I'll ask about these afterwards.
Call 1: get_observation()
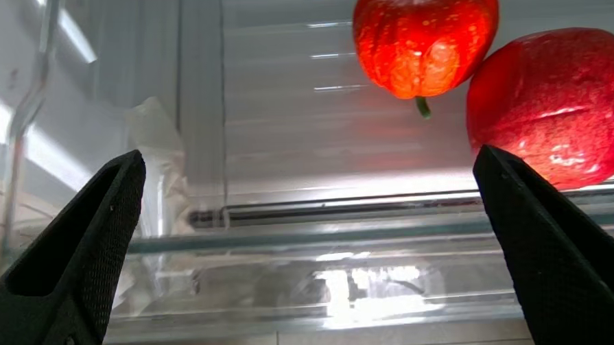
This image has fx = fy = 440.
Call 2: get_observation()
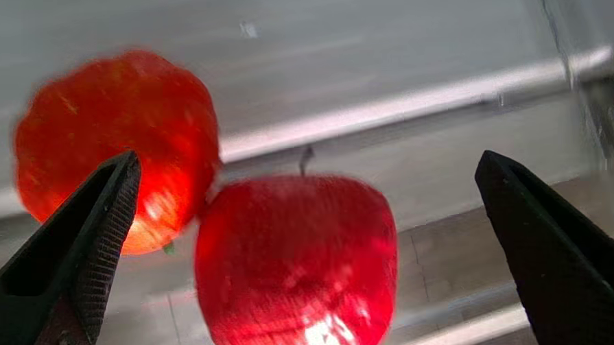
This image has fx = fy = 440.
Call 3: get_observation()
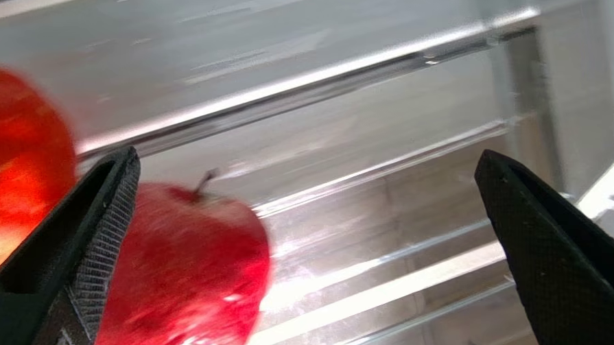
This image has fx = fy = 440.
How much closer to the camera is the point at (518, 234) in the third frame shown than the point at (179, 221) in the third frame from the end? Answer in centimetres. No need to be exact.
19
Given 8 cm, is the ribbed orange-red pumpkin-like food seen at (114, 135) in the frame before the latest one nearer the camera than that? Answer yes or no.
No.
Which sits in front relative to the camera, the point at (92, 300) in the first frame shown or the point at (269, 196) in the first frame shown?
point at (92, 300) in the first frame shown
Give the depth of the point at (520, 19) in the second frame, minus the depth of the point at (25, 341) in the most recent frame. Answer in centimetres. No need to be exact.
20
